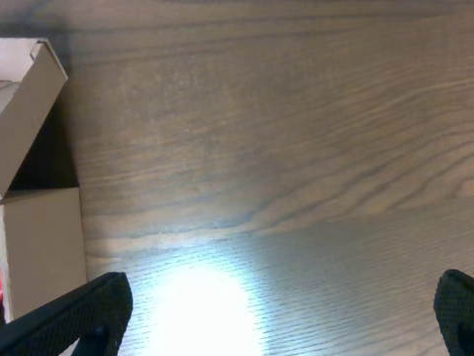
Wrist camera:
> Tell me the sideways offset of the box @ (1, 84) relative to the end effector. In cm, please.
left 26.8 cm
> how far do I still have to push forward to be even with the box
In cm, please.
23.8 cm
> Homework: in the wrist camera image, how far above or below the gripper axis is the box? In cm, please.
up 2.5 cm
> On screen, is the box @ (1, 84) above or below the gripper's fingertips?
above
